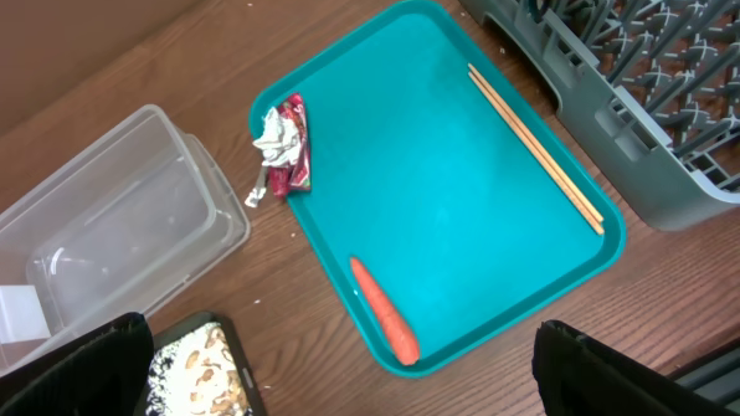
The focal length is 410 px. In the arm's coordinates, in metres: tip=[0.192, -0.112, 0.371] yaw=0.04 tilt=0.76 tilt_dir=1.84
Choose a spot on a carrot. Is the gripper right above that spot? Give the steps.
Carrot: at (399, 334)
Where the gripper would land: (413, 315)
Gap right in the picture ≈ -0.014 m
Gap up in the picture ≈ -0.019 m
Picture right, in the arm's axes = (cos(yaw), sin(yaw)) = (cos(0.04), sin(0.04)) = (0.999, 0.040)
Picture up, in the arm's axes = (-sin(yaw), cos(yaw)) = (-0.040, 0.999)
Move = gap right × picture right + gap up × picture up = -0.014 × (0.999, 0.040) + (-0.019) × (-0.040, 0.999) = (-0.013, -0.020) m
Target = tip + move = (0.192, -0.112) + (-0.013, -0.020) = (0.179, -0.132) m
Length of the move = √((-0.013)² + (-0.020)²) = 0.024 m
Lined up (within 0.02 m)? 0.024 ≥ 0.02, so no
